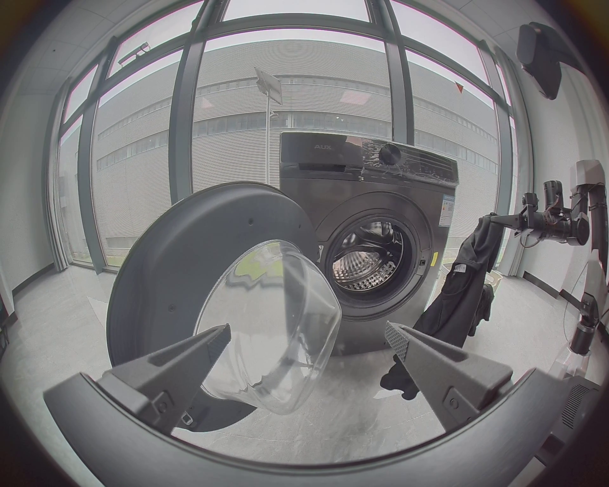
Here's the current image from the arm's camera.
Which is nearest the camera out of the spot at (223,136) and the spot at (429,293)? Tell me briefly.
the spot at (429,293)
Compare the depth of the spot at (357,286) and the spot at (175,282). Which is farther? Answer in a sentence.
My answer is the spot at (357,286).
Please identify which of the spot at (333,153) and the spot at (386,107) is nearest the camera. Answer in a sentence.
That would be the spot at (333,153).
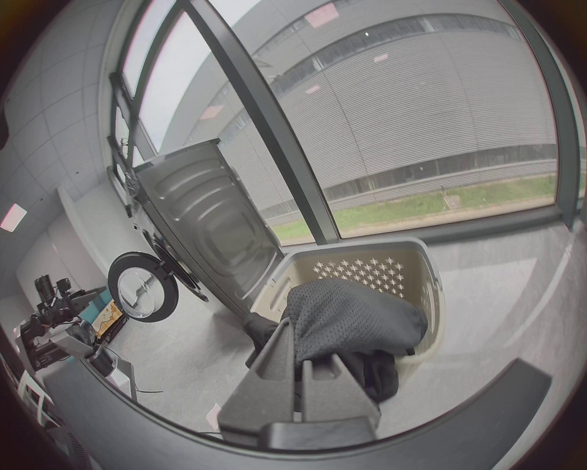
Which is nearest the camera out of the spot at (374,166) and the spot at (279,200)? Tell me briefly.
the spot at (374,166)
Compare the depth of the spot at (209,205) and the spot at (186,345). Which is farther? Answer in a sentence.
My answer is the spot at (186,345).
Please identify which of the spot at (302,242) and the spot at (267,116) is nearest the camera. Answer in a sentence.
That would be the spot at (267,116).
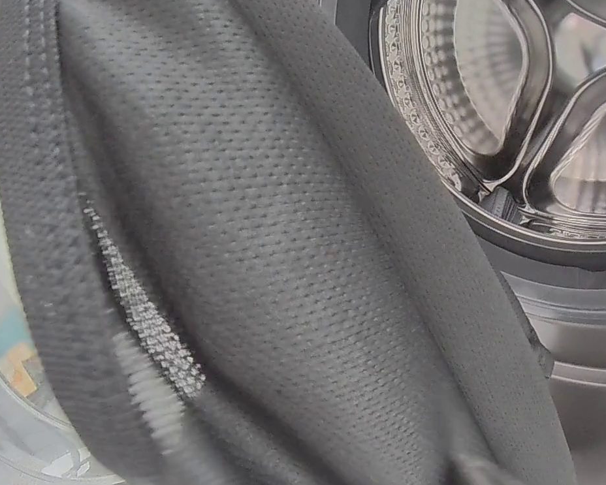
Which is nearest the camera out of the spot at (580,105) and the spot at (569,318)? Tell me briefly.
the spot at (569,318)
Compare the depth of the spot at (550,117) and the spot at (473,164). Which is farther? Answer in a sentence.
My answer is the spot at (473,164).
